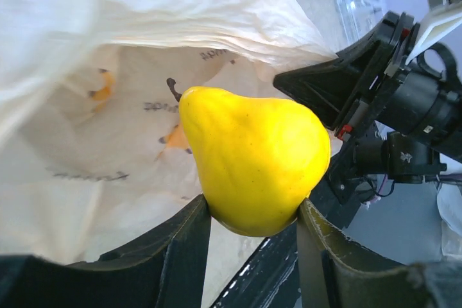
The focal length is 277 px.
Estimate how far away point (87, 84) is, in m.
0.252
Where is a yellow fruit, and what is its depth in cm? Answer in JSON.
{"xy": [256, 161], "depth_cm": 11.4}
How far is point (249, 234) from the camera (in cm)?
13.2
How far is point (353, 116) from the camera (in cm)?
23.9
